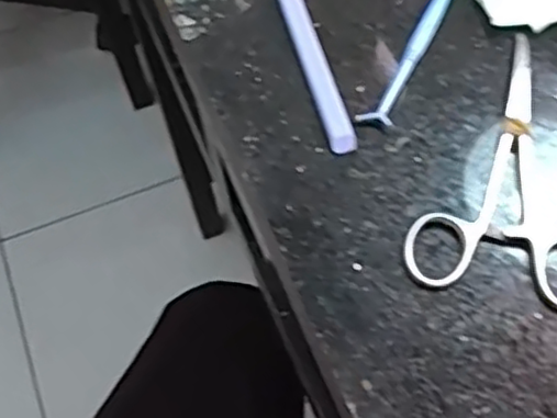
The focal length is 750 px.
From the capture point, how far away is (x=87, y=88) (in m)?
1.32

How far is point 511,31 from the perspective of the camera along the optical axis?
31.9 centimetres

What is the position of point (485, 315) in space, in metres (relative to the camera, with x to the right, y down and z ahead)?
(0.074, 0.038, 0.265)

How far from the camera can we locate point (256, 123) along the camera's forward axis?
30.9 centimetres

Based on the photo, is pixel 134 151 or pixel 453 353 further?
pixel 134 151

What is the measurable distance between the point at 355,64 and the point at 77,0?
1024 millimetres

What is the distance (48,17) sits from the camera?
4.531ft

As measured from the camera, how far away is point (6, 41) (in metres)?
1.39

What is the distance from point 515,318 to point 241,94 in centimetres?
14.2

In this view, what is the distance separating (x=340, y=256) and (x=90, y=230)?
1.00 m

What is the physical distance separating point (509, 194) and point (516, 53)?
0.07 metres

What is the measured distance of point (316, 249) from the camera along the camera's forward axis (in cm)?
28.1

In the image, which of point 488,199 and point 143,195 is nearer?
point 488,199

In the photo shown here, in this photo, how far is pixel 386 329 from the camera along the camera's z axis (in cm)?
26.5

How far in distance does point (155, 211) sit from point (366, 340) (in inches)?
39.77

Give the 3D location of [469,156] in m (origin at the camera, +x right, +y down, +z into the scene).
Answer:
(0.076, -0.021, 0.294)

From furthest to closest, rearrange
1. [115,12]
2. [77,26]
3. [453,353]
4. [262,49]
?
[77,26] → [115,12] → [262,49] → [453,353]

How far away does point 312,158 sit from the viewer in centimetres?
29.9

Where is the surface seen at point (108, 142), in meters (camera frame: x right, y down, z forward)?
(-0.280, -0.111, 1.267)

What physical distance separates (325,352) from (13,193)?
1054mm

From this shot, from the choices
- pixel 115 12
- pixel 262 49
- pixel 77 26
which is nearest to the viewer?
pixel 262 49

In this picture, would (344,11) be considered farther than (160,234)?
No

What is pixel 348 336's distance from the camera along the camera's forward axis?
265 mm
